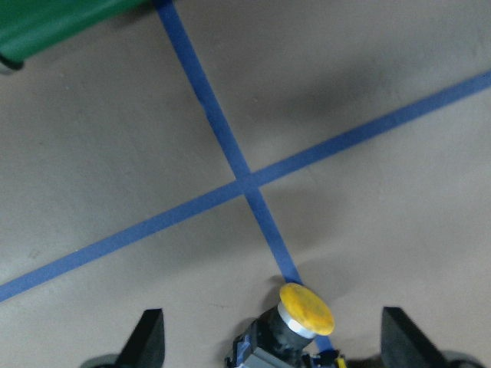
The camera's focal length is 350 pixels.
the yellow-capped button @ [304, 306] camera distance = 21.0 cm.
the yellow-capped button @ [304, 306] left-right relation to gripper = Right.
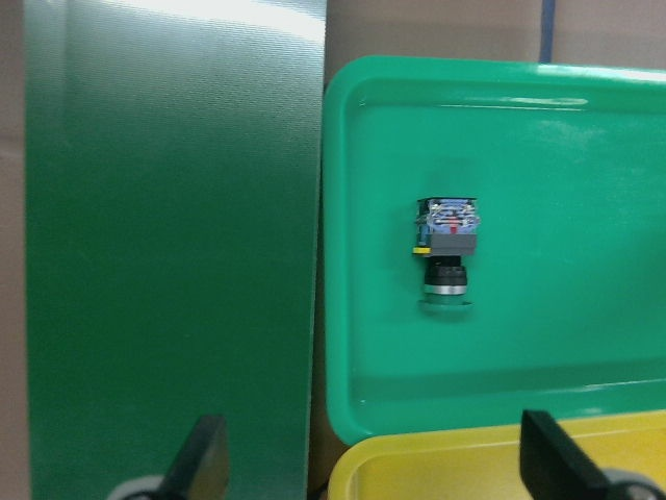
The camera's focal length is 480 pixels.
the teal-green tray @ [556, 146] camera distance = 35.8 cm.
the teal-green tray left-right relation to gripper = Right.
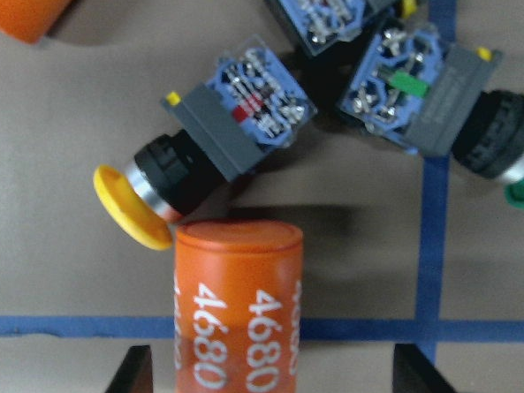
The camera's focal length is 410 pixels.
the yellow-capped button @ [138, 220] camera distance = 14.1 cm.
the orange cylinder @ [238, 274] left-right relation to gripper = Left.
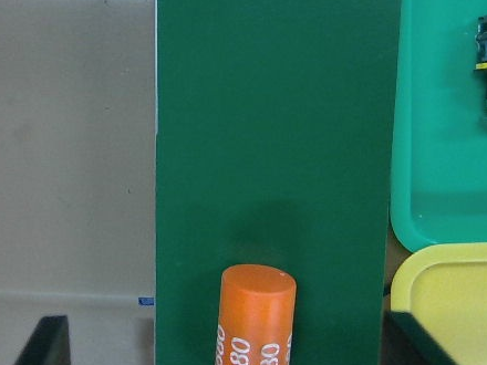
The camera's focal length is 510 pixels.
the teal-green tray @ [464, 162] camera distance = 38.5 cm.
the teal-green tray left-right relation to gripper = Right.
